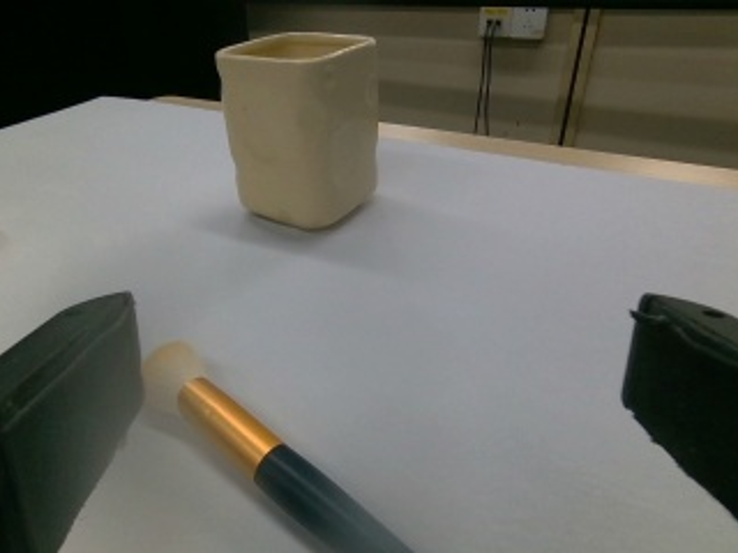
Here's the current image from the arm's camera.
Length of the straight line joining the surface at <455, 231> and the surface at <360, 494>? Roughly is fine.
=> That's roughly 0.19 metres.
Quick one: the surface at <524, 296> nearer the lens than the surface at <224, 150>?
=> yes
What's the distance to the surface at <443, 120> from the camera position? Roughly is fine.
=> Looks like 1.57 metres.
